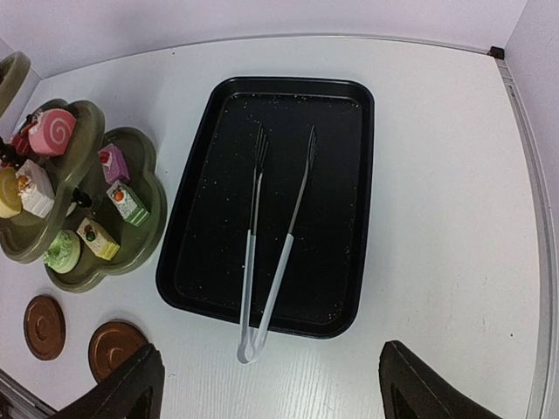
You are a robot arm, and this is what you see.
Looking at the image, does the black tray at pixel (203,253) sit to the right of the end effector? Yes or no?
No
Distance from the jaw tips to the black tray along the approach axis (inches)? No need to be exact.
10
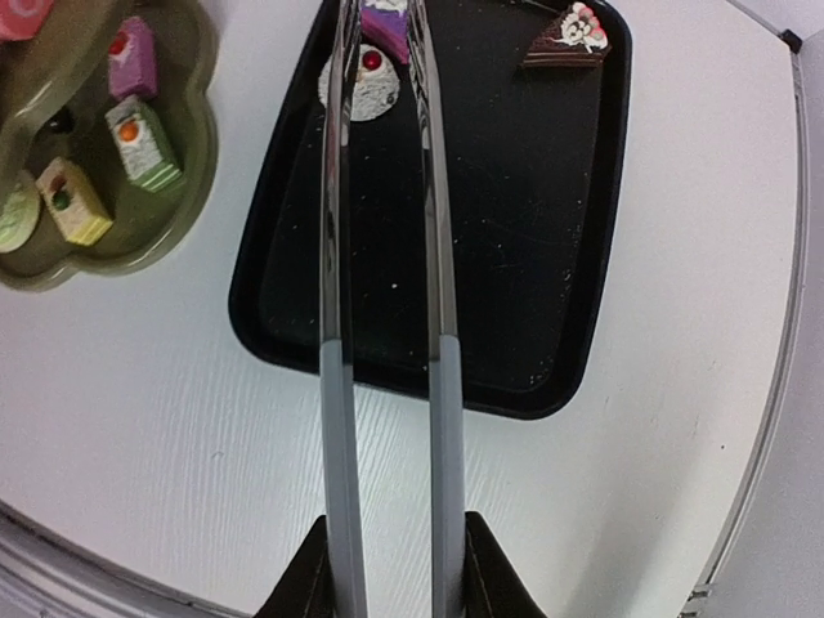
Looking at the image, does the black tray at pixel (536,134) sit to the right of the end effector? Yes or no?
Yes
Distance from the jaw tips to the chocolate slice at pixel (573,41) along the approach axis (inches)? No need to be exact.
10
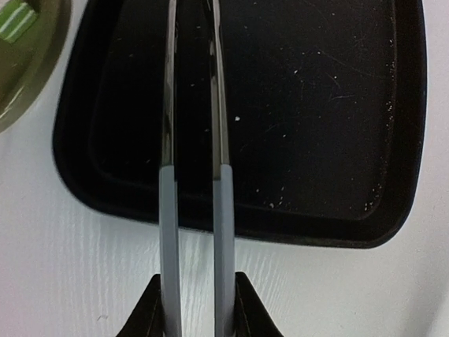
Looking at the image, does the black tray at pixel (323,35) sit to the right of the end effector? Yes or no?
Yes
Distance from the jaw tips to the black tray along the approach axis (inches)? No need to be exact.
5
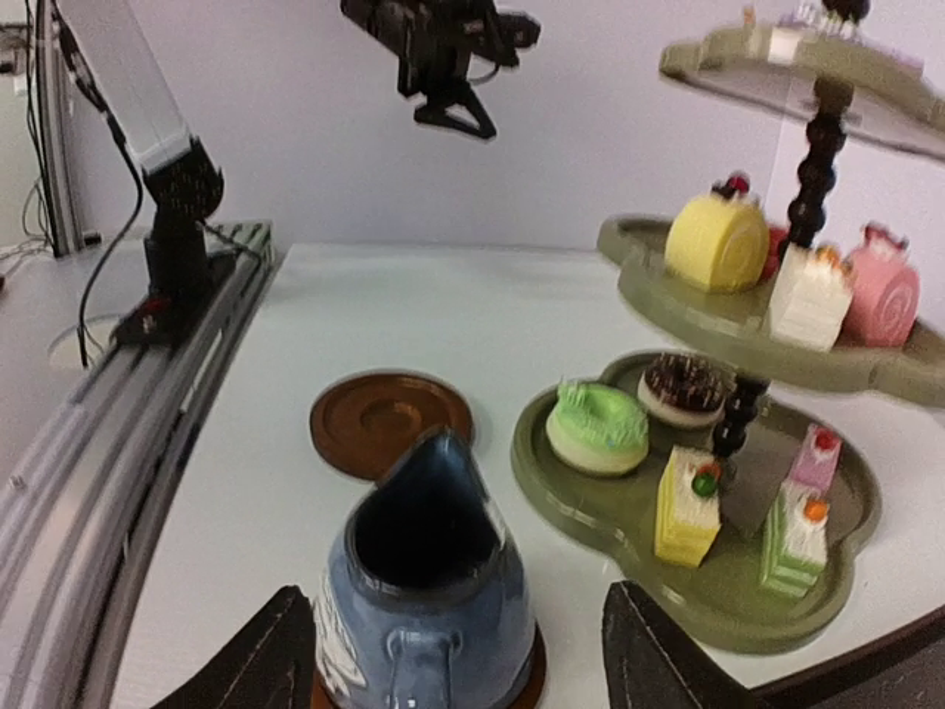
Looking at the image, does the yellow roll sit to the right of the end effector? Yes or no?
Yes
Distance from the jaw tips to the yellow roll along the approach axis (inches)? No need to be exact.
7
